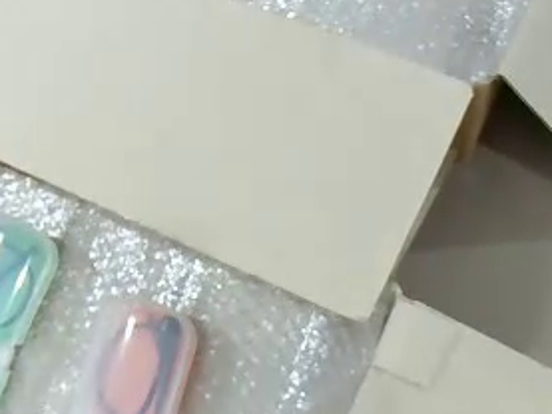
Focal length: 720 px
A straight line from the surface at (30, 357) to the surface at (110, 22) would be twenty-two centimetres long.
The distance between the lens and the surface at (30, 357) is forty-five centimetres.
Going straight from the surface at (503, 32) to the surface at (421, 52) covers five centimetres.
From where the picture was taken, the surface at (541, 128) is about forty-four centimetres away.
From where the picture was taken, the surface at (545, 377) is about thirty-two centimetres away.
